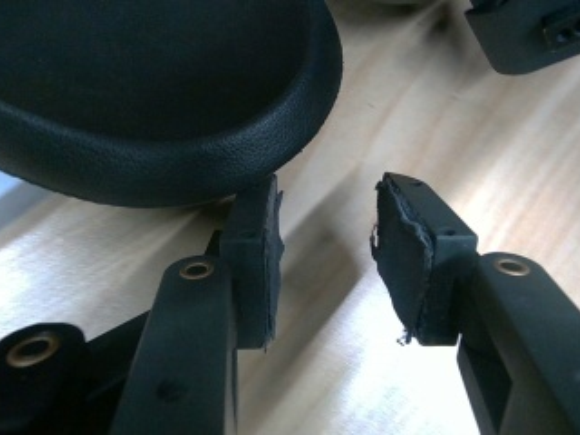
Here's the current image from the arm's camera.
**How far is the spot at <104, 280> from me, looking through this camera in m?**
Around 0.106 m.

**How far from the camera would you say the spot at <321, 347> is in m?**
0.110 m.

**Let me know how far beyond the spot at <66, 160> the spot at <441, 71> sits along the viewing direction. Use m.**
By about 0.072 m.

